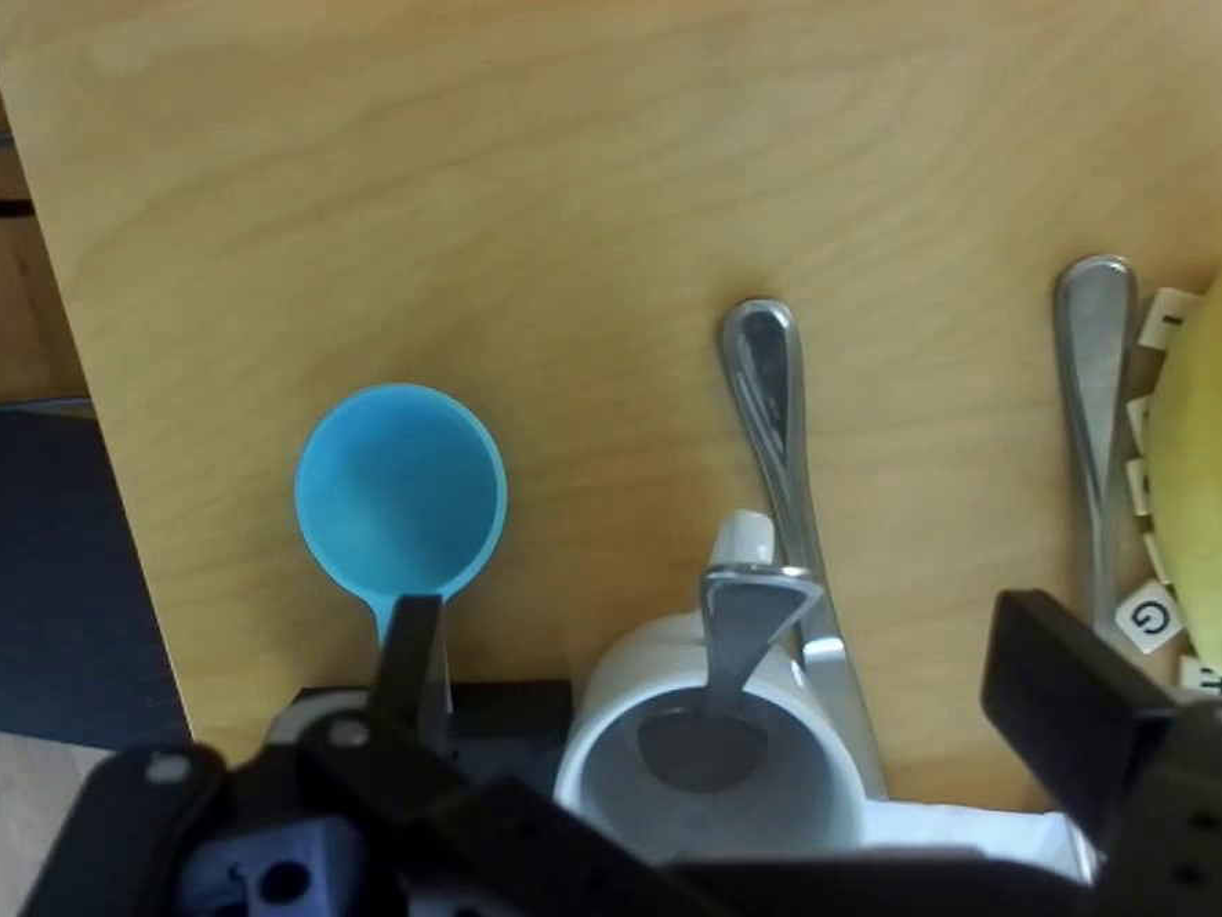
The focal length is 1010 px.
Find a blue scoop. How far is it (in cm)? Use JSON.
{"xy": [401, 490], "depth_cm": 36.6}
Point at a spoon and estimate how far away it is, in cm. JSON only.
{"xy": [740, 629], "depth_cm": 22.1}
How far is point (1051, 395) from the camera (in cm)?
33.6
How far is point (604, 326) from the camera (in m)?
0.353
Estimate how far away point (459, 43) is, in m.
0.345
